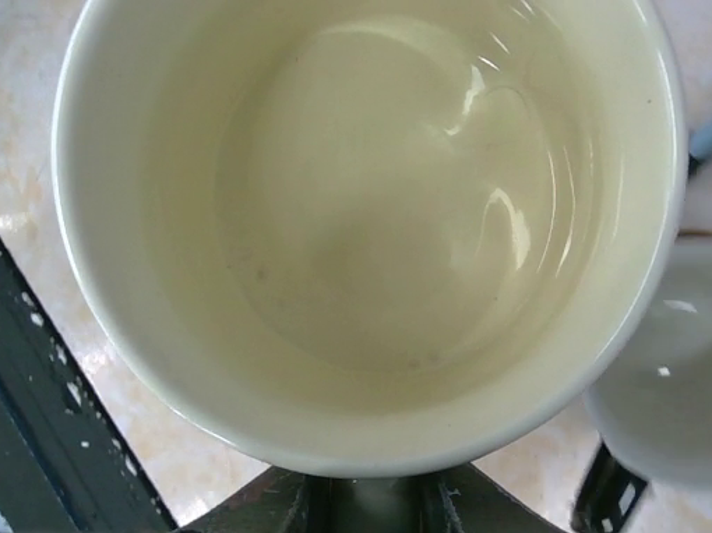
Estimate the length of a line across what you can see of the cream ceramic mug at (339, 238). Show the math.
Physical size ≈ 8.8 cm
Edge pixels: (64, 238), (672, 238)
Apparent size = 672 − 64 = 608 px
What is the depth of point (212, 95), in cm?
11.4
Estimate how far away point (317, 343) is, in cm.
12.9
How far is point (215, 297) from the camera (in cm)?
11.7
